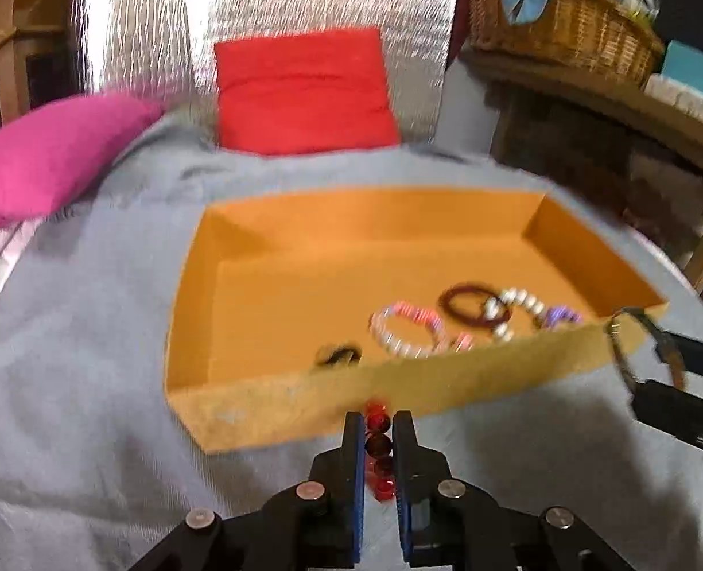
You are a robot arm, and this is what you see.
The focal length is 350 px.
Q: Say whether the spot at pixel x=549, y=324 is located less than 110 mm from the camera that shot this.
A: Nope
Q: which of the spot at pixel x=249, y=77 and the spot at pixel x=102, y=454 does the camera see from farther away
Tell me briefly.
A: Probably the spot at pixel x=249, y=77.
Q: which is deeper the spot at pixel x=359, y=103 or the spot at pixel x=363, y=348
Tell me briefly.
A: The spot at pixel x=359, y=103 is farther.
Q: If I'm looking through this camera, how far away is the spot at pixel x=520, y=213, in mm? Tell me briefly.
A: It's 369 mm away.
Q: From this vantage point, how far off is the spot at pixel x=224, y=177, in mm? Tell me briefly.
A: Close to 487 mm.
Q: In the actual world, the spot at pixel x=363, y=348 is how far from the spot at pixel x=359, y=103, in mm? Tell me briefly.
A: It comes to 661 mm.
